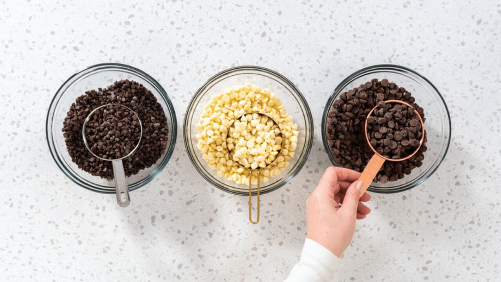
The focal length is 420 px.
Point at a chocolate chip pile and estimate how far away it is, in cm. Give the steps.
Position in the image: (130, 101)
Edge pixels: (64, 137), (166, 119)
Span in the image = √((166 - 64)² + (137 - 119)²) = 104 px
Actual span ≈ 15.6 cm
Depth = focal length · actual span / span in the image = 420 · 15.6 / 104 = 63.0 cm
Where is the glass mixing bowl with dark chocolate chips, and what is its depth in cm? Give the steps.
Position in the image: (357, 110)
Edge pixels: (332, 96), (444, 156)
Span in the image = √((444 - 332)² + (156 - 96)²) = 127 px
Actual span ≈ 18.9 cm
Depth = focal length · actual span / span in the image = 420 · 18.9 / 127 = 62.5 cm
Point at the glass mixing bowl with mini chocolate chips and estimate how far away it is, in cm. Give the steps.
Position in the image: (110, 127)
Edge pixels: (46, 132), (175, 121)
Span in the image = √((175 - 46)² + (132 - 121)²) = 129 px
Actual span ≈ 19.6 cm
Depth = focal length · actual span / span in the image = 420 · 19.6 / 129 = 63.8 cm
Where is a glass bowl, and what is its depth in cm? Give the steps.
Position in the image: (94, 83)
Edge pixels: (94, 190), (110, 63)
Span in the image = √((110 - 94)² + (190 - 63)²) = 128 px
Actual span ≈ 19.8 cm
Depth = focal length · actual span / span in the image = 420 · 19.8 / 128 = 65.0 cm
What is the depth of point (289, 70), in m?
0.674
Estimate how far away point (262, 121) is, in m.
0.608
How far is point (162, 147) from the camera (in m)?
0.640
